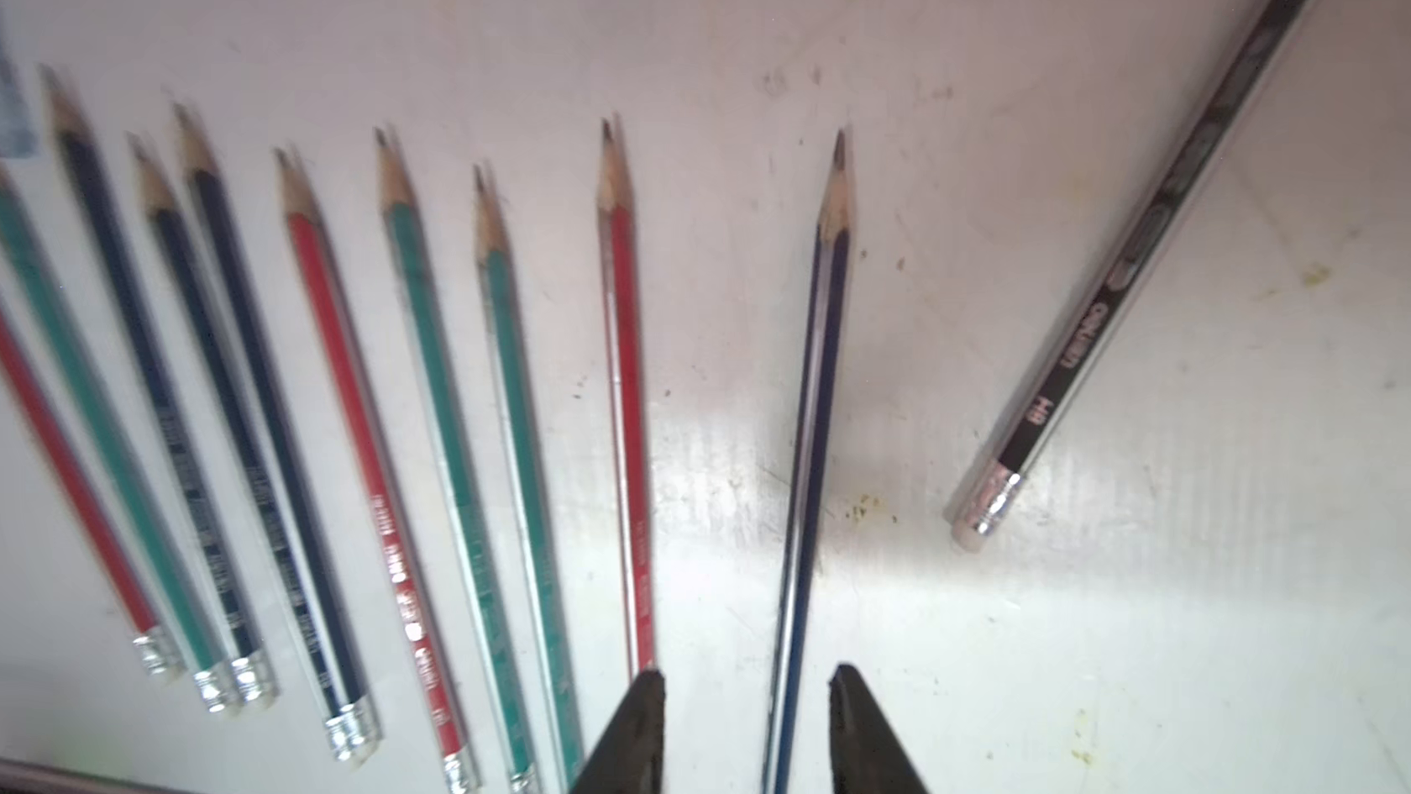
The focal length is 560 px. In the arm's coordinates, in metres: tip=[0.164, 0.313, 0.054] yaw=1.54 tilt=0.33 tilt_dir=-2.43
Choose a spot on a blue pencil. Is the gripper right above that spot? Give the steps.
Blue pencil: pixel (810, 443)
Spot straight below the gripper: (798, 560)
Error right in the image ≈ 0.002 m
Error up in the image ≈ 0.028 m
Image right, in the arm's axes = (cos(yaw), sin(yaw)) = (cos(1.54), sin(1.54)) = (0.031, 1.000)
Image up, in the arm's axes = (-sin(yaw), cos(yaw)) = (-1.000, 0.031)
Move = error right × image right + error up × image up = 0.002 × (0.031, 1.000) + 0.028 × (-1.000, 0.031) = (-0.028, 0.003) m
Target = tip + move = (0.164, 0.313) + (-0.028, 0.003) = (0.136, 0.316) m
Length of the move = √((-0.028)² + 0.003²) = 0.028 m
Lined up (within 0.02 m)? 0.028 ≥ 0.02, so no
